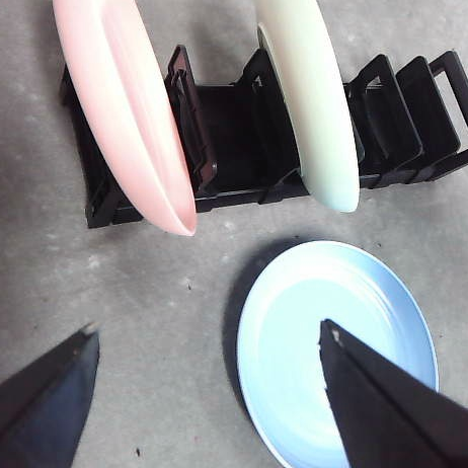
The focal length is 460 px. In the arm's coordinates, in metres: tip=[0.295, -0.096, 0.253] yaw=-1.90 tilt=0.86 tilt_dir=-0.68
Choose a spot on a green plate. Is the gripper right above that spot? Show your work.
Green plate: at (308, 93)
Spot straight below the gripper: (90, 401)
Gap right in the image ≈ 0.093 m
Gap up in the image ≈ 0.170 m
Image right, in the arm's axes = (cos(yaw), sin(yaw)) = (cos(-1.90), sin(-1.90)) = (-0.323, -0.946)
Image up, in the arm's axes = (-sin(yaw), cos(yaw)) = (0.946, -0.323)
Move = gap right × image right + gap up × image up = 0.093 × (-0.323, -0.946) + 0.170 × (0.946, -0.323) = (0.131, -0.143) m
Goal = tip + move = (0.295, -0.096) + (0.131, -0.143) = (0.426, -0.239) m
Distance to move = √(0.131² + (-0.143)²) = 0.194 m
Lined up (within 0.02 m)? 0.194 ≥ 0.02, so no
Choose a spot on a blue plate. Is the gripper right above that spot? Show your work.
Blue plate: at (299, 336)
Spot straight below the gripper: (90, 401)
Gap right in the image ≈ 0.169 m
Gap up in the image ≈ 0.055 m
Image right, in the arm's axes = (cos(yaw), sin(yaw)) = (cos(-1.90), sin(-1.90)) = (-0.323, -0.946)
Image up, in the arm's axes = (-sin(yaw), cos(yaw)) = (0.946, -0.323)
Move = gap right × image right + gap up × image up = 0.169 × (-0.323, -0.946) + 0.055 × (0.946, -0.323) = (-0.003, -0.178) m
Goal = tip + move = (0.295, -0.096) + (-0.003, -0.178) = (0.292, -0.274) m
Distance to move = √((-0.003)² + (-0.178)²) = 0.178 m
Lined up (within 0.02 m)? 0.178 ≥ 0.02, so no
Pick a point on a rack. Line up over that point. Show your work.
Rack: at (234, 133)
Spot straight below the gripper: (90, 401)
Gap right in the image ≈ 0.102 m
Gap up in the image ≈ 0.231 m
Image right, in the arm's axes = (cos(yaw), sin(yaw)) = (cos(-1.90), sin(-1.90)) = (-0.323, -0.946)
Image up, in the arm's axes = (-sin(yaw), cos(yaw)) = (0.946, -0.323)
Move = gap right × image right + gap up × image up = 0.102 × (-0.323, -0.946) + 0.231 × (0.946, -0.323) = (0.186, -0.171) m
Goal = tip + move = (0.295, -0.096) + (0.186, -0.171) = (0.481, -0.267) m
Distance to move = √(0.186² + (-0.171)²) = 0.253 m
Already lined up (within 0.02 m)? 0.253 ≥ 0.02, so no
